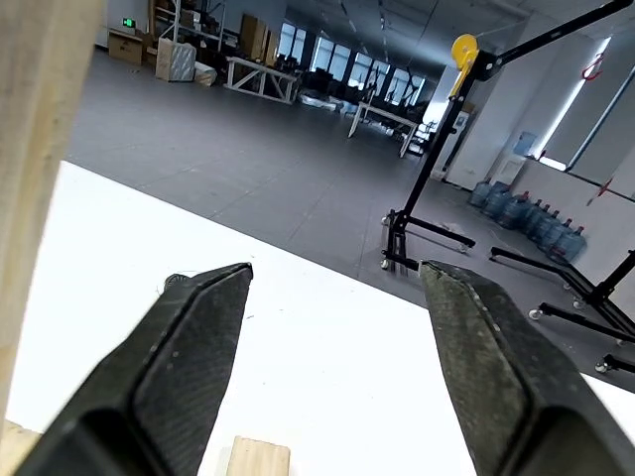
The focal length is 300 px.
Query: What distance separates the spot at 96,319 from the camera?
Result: approx. 22 centimeters
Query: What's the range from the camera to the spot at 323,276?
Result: approx. 35 centimeters
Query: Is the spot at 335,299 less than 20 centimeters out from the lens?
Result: no
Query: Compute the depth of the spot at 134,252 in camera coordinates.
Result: approx. 29 centimeters
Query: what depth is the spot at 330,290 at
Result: approx. 33 centimeters
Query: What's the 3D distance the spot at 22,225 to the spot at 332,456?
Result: approx. 20 centimeters
